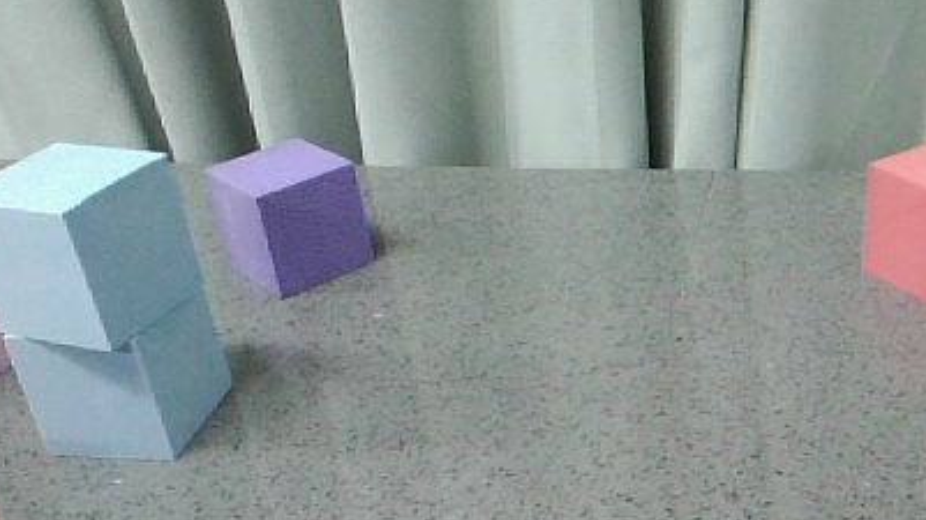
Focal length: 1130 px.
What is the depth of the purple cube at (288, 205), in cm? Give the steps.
True size ≈ 7.9 cm
Opposite edges: (270, 148), (315, 284)
Size in the image = √((315 − 270)² + (284 − 148)²) = 143 px
Distance = focal length × true size / size in the image = 1130 × 7.9 / 143 = 62.4 cm
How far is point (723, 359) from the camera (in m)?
0.534
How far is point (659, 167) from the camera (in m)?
0.766
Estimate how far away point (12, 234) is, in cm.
43.8
